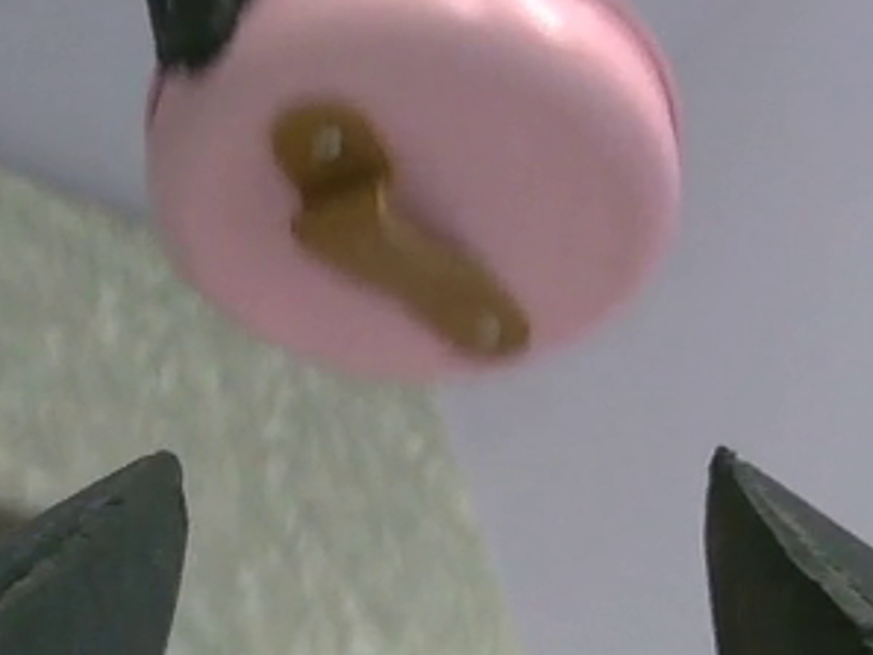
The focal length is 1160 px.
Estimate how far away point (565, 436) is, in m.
0.863
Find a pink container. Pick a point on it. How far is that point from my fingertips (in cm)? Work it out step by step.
Where the fingertips would meet: pixel (435, 486), depth ≈ 14.9 cm
Pink container: pixel (486, 86), depth ≈ 20.1 cm
Forward = object depth - fingertip depth = 20.1 - 14.9 = 5.2 cm
Right of the fingertips ≈ 0.7 cm
Down from the fingertips ≈ -6.3 cm
Total distance = sqrt(forward^2 + right^2 + down^2) = sqrt(5.2^2 + 0.7^2 + (-6.3)^2) = 8.2 cm
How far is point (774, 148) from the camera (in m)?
0.808
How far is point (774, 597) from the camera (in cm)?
11.5
